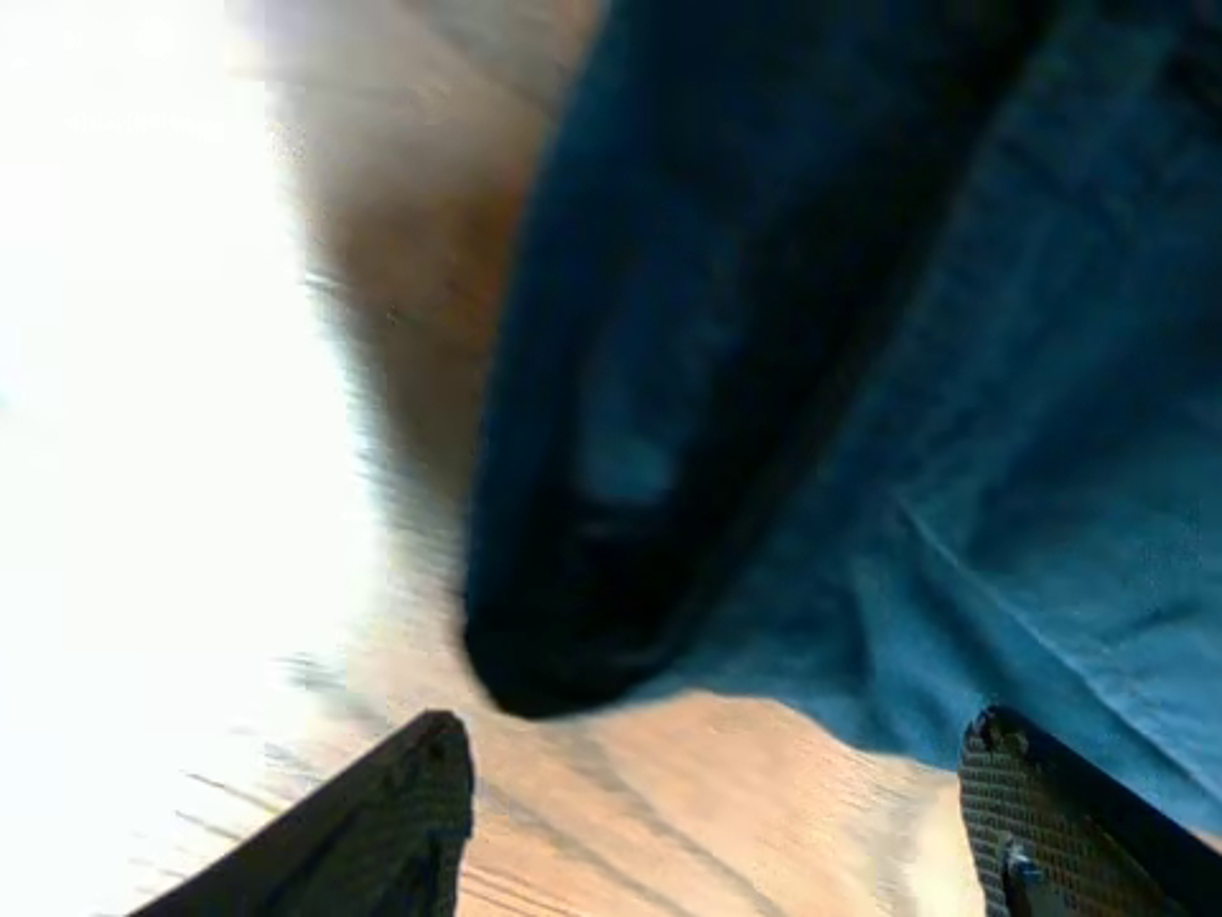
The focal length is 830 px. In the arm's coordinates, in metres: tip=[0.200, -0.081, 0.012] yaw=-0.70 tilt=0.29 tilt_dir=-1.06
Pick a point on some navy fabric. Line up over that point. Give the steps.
Navy fabric: pixel (1009, 406)
Going straight down, the gripper lands at: (669, 625)
Gap right in the picture ~ 0.046 m
Gap up in the picture ~ 0.027 m
Picture right, in the arm's axes = (cos(yaw), sin(yaw)) = (cos(-0.70), sin(-0.70)) = (0.765, -0.644)
Picture up, in the arm's axes = (-sin(yaw), cos(yaw)) = (0.644, 0.765)
Move = gap right * picture right + gap up * picture up = 0.046 * (0.765, -0.644) + 0.027 * (0.644, 0.765) = (0.053, -0.009) m
Target = tip + move = (0.200, -0.081) + (0.053, -0.009) = (0.253, -0.090) m
Distance to move = sqrt(0.053**2 + (-0.009)**2) = 0.054 m
Lined up before moving (within 0.02 m)? 0.054 >= 0.02, so no
